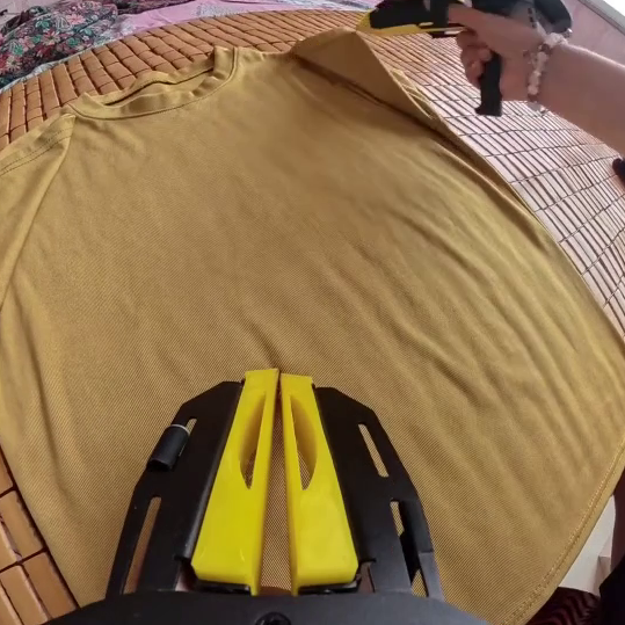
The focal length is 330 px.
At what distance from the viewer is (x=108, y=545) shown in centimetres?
11.8

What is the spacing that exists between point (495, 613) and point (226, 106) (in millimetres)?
480

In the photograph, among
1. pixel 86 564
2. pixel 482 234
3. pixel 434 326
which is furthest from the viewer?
pixel 482 234

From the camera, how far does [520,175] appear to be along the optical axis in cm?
34.1

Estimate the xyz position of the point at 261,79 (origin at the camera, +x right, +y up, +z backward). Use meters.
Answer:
(-0.054, 0.280, -0.338)

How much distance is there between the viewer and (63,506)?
12.2 cm

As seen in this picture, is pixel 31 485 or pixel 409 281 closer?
pixel 31 485

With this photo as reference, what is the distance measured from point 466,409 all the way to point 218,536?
179mm

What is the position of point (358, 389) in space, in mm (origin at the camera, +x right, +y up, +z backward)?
(27, -44, -185)

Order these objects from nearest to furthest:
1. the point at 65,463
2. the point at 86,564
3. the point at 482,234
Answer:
the point at 86,564, the point at 65,463, the point at 482,234

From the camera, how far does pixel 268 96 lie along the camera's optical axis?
31.9cm

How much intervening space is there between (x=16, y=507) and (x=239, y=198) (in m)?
0.257

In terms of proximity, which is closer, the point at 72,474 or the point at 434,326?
the point at 72,474

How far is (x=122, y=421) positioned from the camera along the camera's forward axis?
0.153m

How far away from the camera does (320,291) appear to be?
21.1 cm

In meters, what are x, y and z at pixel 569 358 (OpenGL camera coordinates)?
(0.220, -0.029, -0.229)

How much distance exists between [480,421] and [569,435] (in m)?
0.094

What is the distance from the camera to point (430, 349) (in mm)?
205

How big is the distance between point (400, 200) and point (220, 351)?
191mm

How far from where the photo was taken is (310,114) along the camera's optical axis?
312 millimetres

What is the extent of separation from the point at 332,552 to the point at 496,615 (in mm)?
191

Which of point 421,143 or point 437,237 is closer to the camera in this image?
point 437,237

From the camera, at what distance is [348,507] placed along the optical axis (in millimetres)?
68
